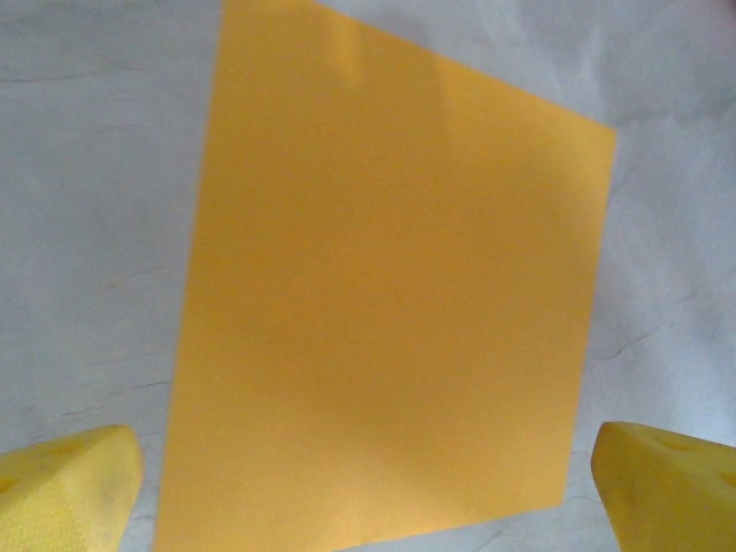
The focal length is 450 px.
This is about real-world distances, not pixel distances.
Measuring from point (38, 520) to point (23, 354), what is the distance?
73mm

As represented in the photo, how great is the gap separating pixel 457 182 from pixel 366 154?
0.043m

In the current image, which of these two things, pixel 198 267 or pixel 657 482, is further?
pixel 198 267

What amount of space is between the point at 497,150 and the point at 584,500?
0.638ft

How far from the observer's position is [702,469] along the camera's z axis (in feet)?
0.226

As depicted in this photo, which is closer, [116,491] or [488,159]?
[116,491]

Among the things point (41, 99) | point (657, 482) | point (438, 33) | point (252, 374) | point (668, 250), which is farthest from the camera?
point (668, 250)

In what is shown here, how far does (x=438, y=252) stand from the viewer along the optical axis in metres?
0.184

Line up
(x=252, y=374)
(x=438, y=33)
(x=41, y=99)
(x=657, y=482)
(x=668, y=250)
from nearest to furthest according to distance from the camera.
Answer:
(x=657, y=482) → (x=41, y=99) → (x=252, y=374) → (x=438, y=33) → (x=668, y=250)

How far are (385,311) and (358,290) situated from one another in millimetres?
15

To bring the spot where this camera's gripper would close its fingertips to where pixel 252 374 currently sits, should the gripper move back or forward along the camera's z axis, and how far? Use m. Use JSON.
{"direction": "forward", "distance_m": 0.059}

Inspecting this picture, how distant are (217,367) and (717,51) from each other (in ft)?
1.087

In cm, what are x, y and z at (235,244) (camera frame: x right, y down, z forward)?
(-4.1, -1.1, 14.6)

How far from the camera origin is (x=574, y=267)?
22.4cm

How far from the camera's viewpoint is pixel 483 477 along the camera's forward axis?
0.207 metres

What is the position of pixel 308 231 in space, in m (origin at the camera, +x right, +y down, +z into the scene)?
(-0.018, -0.016, 0.157)

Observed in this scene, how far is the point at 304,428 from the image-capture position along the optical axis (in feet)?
0.534

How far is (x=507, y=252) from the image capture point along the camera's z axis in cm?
20.2

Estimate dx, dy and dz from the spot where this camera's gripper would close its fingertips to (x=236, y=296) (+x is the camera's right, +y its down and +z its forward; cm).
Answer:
(-4.2, -2.9, 5.5)

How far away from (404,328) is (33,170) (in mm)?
130

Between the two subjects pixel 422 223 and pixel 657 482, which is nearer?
pixel 657 482

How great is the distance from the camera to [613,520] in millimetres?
88

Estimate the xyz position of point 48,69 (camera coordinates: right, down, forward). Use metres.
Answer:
(-0.083, -0.055, 0.119)

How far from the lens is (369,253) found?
0.169 m

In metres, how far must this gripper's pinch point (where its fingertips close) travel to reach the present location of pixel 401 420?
0.094

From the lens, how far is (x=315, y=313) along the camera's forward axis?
0.529 feet

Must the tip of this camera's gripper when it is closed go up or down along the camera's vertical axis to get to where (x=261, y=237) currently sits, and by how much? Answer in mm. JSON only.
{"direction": "up", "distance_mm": 48}
